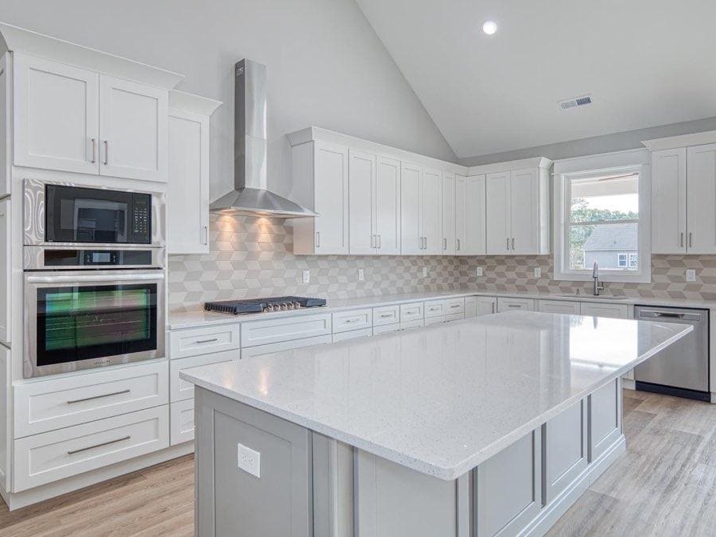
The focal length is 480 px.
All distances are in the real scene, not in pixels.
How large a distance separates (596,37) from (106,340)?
4.79m

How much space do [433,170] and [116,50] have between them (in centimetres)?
347

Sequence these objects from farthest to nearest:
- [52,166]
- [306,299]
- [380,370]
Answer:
[306,299] > [52,166] > [380,370]

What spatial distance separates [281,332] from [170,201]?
1254mm

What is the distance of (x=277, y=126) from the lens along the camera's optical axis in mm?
4420

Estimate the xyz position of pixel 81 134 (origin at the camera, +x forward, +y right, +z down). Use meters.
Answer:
(2.70, -1.57, -0.76)

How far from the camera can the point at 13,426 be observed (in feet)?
8.16

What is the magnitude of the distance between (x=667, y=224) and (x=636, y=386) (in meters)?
1.63

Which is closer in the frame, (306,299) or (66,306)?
(66,306)

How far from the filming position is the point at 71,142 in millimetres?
2662

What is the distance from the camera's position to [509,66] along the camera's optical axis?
5.05m

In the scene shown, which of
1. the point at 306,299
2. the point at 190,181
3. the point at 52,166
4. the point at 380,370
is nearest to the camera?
the point at 380,370

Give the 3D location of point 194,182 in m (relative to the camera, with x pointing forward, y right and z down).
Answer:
(3.49, -1.20, -0.63)

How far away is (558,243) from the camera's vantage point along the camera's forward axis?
5741mm

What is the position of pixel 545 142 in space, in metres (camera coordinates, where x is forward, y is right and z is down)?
(5.79, 2.27, -1.52)

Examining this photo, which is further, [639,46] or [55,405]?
[639,46]

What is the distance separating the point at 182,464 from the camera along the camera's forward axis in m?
3.10

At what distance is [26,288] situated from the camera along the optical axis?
2.50m

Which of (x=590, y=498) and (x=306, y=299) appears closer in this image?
(x=590, y=498)

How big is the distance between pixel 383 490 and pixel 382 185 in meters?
3.95

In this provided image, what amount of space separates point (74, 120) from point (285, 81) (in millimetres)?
2221

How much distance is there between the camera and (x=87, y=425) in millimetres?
2715

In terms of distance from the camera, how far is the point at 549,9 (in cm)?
440
